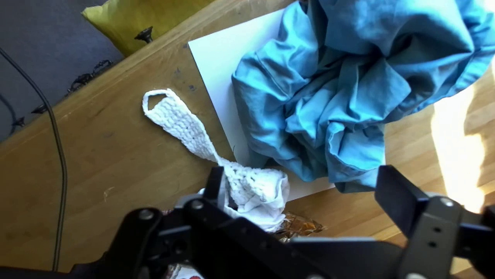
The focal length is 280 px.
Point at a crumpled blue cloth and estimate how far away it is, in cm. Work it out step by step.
Pixel: (348, 89)
Edges: (234, 96), (451, 96)
Span in the image = 451 - 234 = 217 px
True span ≈ 20.9 cm
Depth = focal length × true span / span in the image = 280 × 20.9 / 217 = 27.0 cm
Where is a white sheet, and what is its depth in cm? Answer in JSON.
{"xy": [220, 74], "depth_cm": 34.7}
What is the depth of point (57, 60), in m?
1.074
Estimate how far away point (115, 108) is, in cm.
35.9
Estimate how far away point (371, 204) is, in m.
0.486
